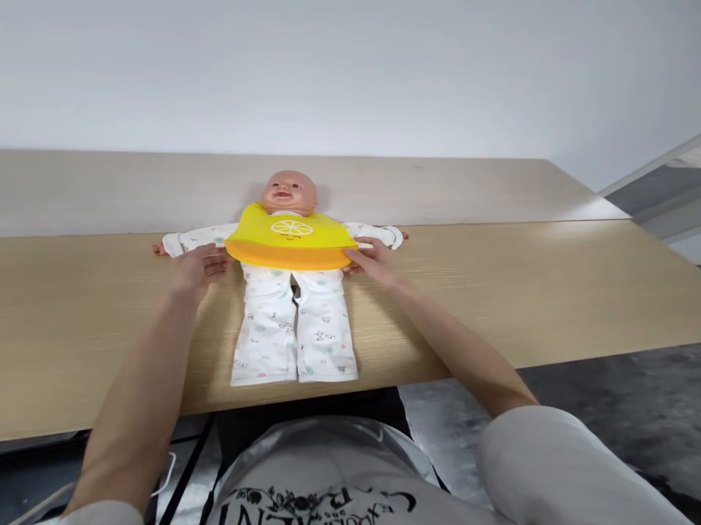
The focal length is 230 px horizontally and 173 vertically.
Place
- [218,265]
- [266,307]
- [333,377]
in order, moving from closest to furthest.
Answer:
[333,377], [266,307], [218,265]

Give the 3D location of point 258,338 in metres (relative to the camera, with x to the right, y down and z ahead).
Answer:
(-0.133, 0.142, 0.309)

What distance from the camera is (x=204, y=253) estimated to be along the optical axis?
0.314 metres

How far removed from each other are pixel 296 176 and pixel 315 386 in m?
0.475

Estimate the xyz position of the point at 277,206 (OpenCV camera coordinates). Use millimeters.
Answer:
(-137, -138, 409)

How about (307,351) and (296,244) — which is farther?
(296,244)

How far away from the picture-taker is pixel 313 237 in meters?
0.390

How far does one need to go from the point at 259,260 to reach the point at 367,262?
16.9 centimetres

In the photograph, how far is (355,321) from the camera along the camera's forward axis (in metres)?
0.393

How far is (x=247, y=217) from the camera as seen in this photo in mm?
426

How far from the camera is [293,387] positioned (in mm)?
304

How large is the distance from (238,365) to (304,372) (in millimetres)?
98

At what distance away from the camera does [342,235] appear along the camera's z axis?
42.5cm

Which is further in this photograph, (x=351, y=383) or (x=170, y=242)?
(x=170, y=242)

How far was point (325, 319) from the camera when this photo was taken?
33.0cm

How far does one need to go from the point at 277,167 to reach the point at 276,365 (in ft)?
2.147

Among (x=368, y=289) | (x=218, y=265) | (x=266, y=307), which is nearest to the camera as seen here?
(x=266, y=307)

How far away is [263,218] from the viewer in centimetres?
42.1

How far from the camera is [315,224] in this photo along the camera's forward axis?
430 mm

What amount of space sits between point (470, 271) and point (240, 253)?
0.441 metres

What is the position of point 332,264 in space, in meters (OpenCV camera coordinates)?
(-0.032, 0.005, 0.372)

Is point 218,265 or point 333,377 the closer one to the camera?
point 333,377

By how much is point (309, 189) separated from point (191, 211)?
295 millimetres
